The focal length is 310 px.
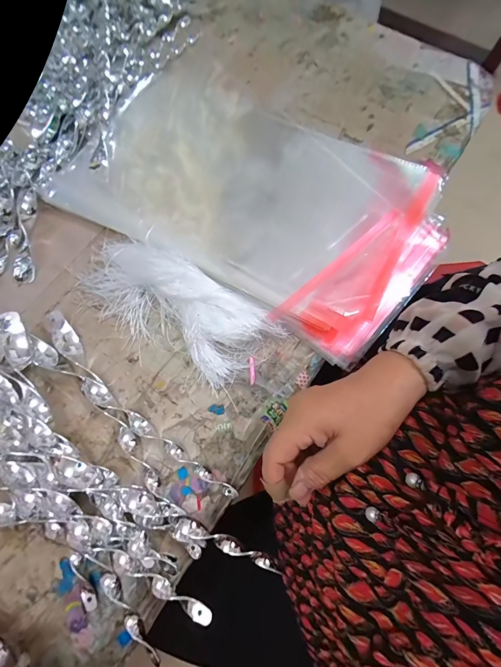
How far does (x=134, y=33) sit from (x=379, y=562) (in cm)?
75.2

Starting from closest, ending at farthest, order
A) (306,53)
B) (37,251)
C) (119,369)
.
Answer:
(119,369), (37,251), (306,53)

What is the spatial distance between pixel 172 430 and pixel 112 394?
77mm

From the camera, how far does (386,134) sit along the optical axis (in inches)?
17.97

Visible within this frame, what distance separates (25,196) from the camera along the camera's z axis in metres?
0.37

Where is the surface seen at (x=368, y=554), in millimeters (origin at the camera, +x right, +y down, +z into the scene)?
(81, 152, 215)

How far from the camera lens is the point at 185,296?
35.0 cm

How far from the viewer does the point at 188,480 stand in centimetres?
31.0

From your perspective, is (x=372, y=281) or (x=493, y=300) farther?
(x=372, y=281)

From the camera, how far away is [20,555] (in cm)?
29.4

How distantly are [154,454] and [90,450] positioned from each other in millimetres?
66

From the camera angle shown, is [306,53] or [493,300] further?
[306,53]

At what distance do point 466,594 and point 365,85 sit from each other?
615 millimetres

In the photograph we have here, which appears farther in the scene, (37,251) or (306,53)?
(306,53)

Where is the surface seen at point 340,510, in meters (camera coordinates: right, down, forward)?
(0.068, 0.135, 0.237)

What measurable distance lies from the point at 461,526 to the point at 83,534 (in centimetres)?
28.3

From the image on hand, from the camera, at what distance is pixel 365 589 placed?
0.21m

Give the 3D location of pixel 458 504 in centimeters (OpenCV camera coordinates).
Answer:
(12.1, 9.9, 18.1)

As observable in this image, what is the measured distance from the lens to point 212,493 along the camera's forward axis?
0.31m

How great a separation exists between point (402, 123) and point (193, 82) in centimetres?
32.2

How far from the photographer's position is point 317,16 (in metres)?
0.53

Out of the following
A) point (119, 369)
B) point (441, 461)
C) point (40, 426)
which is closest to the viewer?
point (441, 461)

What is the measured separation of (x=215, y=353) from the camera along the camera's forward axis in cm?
33.9
